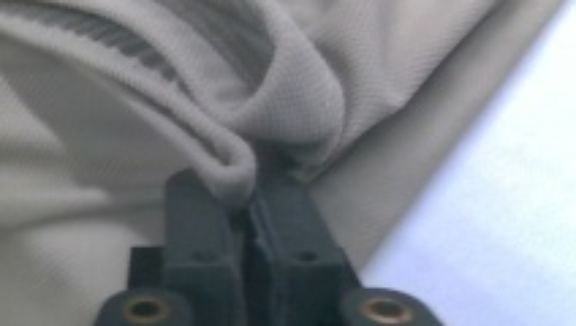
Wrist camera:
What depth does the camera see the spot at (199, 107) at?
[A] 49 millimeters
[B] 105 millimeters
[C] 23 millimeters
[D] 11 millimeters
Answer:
[B] 105 millimeters
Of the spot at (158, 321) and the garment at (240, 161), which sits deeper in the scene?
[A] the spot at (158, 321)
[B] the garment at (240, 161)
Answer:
[B] the garment at (240, 161)
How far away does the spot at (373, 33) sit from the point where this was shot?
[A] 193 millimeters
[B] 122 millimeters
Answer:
[B] 122 millimeters
